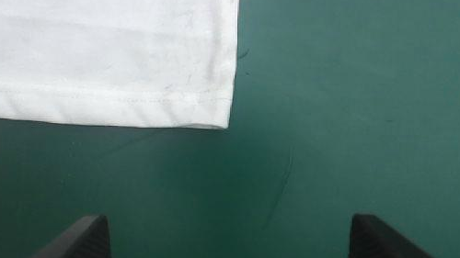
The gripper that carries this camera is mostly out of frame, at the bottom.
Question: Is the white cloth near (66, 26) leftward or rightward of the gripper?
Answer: left

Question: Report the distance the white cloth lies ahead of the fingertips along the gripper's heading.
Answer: 14.1 centimetres

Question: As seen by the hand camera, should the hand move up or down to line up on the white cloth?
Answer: up

